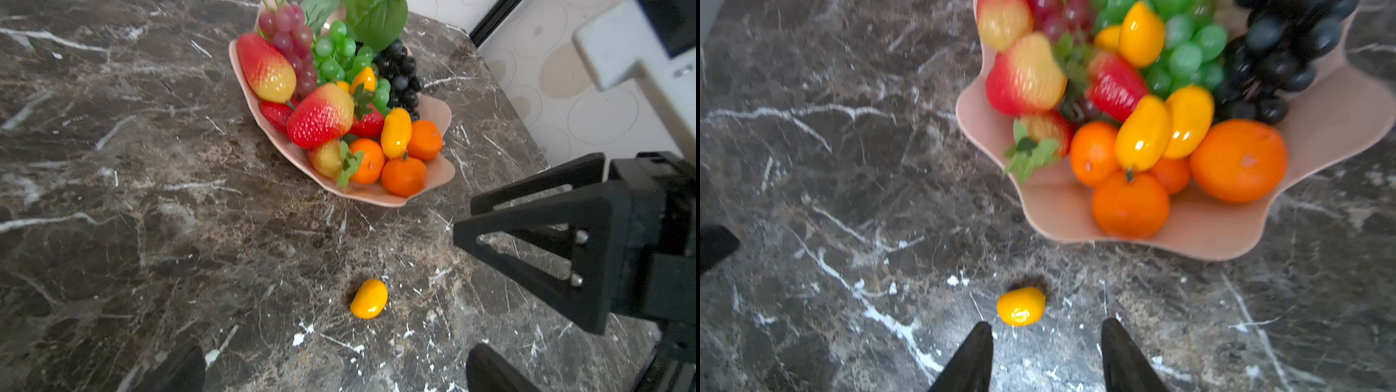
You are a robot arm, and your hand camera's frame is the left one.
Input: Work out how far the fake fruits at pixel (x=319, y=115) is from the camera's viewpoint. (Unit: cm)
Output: Approximately 21.4 cm.
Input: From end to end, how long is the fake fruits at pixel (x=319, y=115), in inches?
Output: 2.3 in.
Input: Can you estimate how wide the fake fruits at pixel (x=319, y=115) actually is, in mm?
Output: Probably around 39 mm.
